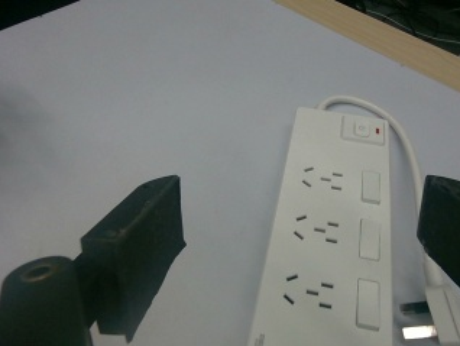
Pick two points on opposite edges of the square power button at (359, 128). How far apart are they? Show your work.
Real span ≈ 3.7 cm
Endpoints: (342, 126), (383, 132)
Span in the image = √((383 − 342)² + (132 − 126)²) = 41 px
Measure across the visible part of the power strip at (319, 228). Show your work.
Real span ≈ 8.5 cm
Endpoints: (272, 228), (389, 228)
Span in the image = 389 − 272 = 117 px
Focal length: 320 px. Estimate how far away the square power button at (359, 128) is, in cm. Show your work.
Distance from the camera = focal length × real span / span in the image = 320 × 3.7 / 41 = 28.9 cm
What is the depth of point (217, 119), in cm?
31.7
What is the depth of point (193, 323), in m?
0.212
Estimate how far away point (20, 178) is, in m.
0.273
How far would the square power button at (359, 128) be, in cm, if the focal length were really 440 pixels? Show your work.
Distance from the camera = focal length × real span / span in the image = 440 × 3.7 / 41 = 39.7 cm
